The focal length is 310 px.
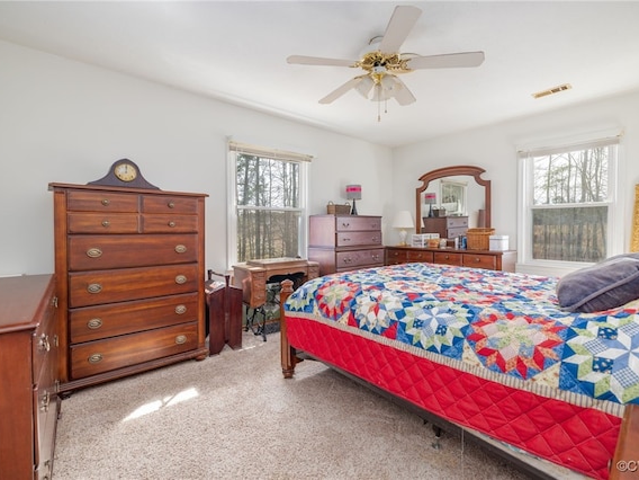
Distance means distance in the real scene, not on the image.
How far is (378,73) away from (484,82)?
52.3 inches

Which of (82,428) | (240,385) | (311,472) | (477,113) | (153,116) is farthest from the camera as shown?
(477,113)

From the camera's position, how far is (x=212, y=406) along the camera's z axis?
2049mm

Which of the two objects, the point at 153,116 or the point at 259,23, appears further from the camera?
the point at 153,116

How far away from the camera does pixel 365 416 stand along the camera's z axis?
1.91 m

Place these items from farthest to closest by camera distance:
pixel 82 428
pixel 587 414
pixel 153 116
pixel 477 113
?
pixel 477 113 > pixel 153 116 > pixel 82 428 > pixel 587 414

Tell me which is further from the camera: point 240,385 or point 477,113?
point 477,113

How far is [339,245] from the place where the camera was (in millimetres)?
4002

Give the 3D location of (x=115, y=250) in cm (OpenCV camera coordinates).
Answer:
(-151, 8, 234)

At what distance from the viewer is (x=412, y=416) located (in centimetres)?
190

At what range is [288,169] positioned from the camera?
414 cm

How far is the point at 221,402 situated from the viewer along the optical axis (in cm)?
209

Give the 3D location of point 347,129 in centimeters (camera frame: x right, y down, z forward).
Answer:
(40, -158, 440)

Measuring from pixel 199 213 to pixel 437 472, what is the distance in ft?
7.93

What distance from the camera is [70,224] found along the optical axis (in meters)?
2.18

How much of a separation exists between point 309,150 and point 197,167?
1.56 meters

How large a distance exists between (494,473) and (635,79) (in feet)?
11.9

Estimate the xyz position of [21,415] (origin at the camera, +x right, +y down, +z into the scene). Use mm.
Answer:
(-937, 551, 1003)

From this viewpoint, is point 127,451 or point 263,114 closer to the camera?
point 127,451

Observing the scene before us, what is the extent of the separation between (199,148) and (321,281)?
215cm

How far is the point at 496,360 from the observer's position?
124 centimetres

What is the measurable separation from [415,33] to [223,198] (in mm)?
2459

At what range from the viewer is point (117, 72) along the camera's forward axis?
114 inches
